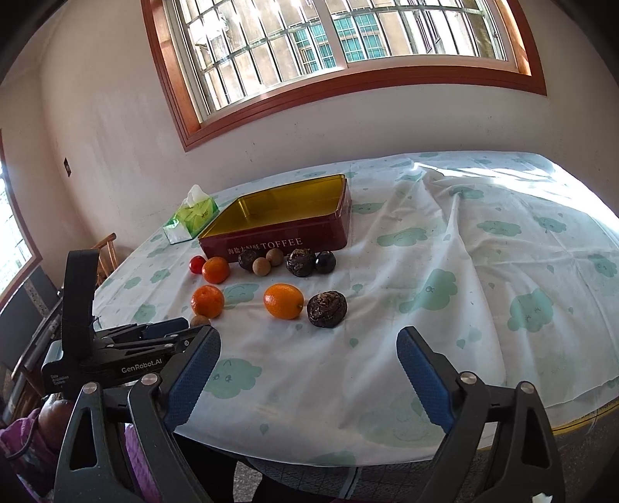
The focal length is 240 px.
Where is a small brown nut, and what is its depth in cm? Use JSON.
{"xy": [261, 266], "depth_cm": 30.1}
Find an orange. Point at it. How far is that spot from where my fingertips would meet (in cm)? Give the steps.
Where the fingertips would meet: at (310, 328), depth ~ 12.9 cm
Orange: at (282, 299), depth ~ 22.2 cm
Forward = object depth - fingertip depth = 22.2 - 12.9 = 9.3 cm
Right of the fingertips ~ -2.5 cm
Down from the fingertips ~ -0.2 cm
Straight-line distance = sqrt(forward**2 + right**2 + down**2) = sqrt(9.3**2 + (-2.5)**2 + (-0.2)**2) = 9.6 cm
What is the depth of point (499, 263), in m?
0.203
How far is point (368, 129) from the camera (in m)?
0.693
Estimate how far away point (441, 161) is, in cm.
49.8
